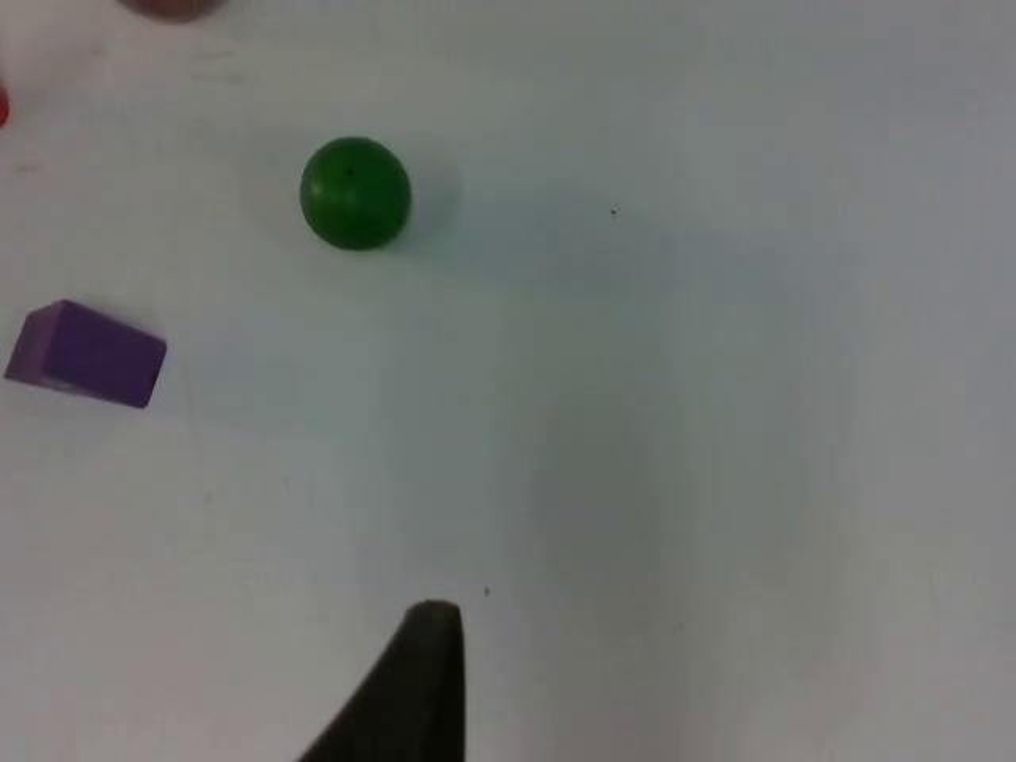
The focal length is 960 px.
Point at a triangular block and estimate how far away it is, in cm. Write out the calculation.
Pixel: (88, 357)
Endpoints: (77, 393), (98, 312)
Apparent span = sqrt((98 - 77)**2 + (393 - 312)**2) = 84 px
True span ~ 3.2 cm
Distance = focal length * true span / apparent span = 960 * 3.2 / 84 = 36.6 cm
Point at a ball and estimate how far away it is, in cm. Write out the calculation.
Pixel: (357, 191)
Endpoints: (354, 137), (354, 250)
Apparent span = 250 - 137 = 113 px
True span ~ 4.4 cm
Distance = focal length * true span / apparent span = 960 * 4.4 / 113 = 37.4 cm
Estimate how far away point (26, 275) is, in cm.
40.4
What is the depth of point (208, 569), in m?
0.368
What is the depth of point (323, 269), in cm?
40.7
